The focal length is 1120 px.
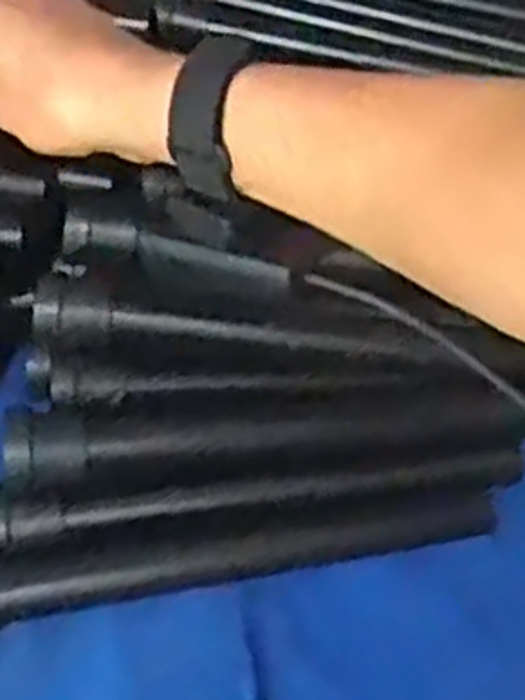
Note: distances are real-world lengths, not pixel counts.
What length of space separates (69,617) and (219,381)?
0.124 metres

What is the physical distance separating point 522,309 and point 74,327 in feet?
0.739

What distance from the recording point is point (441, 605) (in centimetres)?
49.7

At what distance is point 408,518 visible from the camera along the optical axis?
1.665 ft

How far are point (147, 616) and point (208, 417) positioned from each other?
93 mm

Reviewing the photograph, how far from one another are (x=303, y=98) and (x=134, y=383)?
0.183 meters

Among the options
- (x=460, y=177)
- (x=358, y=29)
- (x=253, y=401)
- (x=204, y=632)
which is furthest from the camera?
(x=358, y=29)

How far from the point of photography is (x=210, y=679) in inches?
18.26

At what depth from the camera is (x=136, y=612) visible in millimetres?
480

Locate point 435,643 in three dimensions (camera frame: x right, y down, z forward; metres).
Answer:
(0.075, 0.127, 0.490)

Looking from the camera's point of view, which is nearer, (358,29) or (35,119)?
(35,119)

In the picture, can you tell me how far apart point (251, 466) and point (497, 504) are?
0.113 metres

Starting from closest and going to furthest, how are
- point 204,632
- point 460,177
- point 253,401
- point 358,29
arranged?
1. point 460,177
2. point 204,632
3. point 253,401
4. point 358,29

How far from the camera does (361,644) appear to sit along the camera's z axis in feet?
1.593

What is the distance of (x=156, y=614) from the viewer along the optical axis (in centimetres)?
48.0

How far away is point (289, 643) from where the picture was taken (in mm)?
481

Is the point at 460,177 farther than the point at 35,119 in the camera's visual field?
No

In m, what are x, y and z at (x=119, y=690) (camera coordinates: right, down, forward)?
(-0.055, 0.133, 0.456)

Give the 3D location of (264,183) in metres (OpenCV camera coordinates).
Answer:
(0.001, -0.065, 0.431)

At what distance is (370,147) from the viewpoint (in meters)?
0.375

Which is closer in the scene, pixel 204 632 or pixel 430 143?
pixel 430 143

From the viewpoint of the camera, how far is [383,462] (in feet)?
1.689

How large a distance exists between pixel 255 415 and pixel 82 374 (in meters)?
0.082
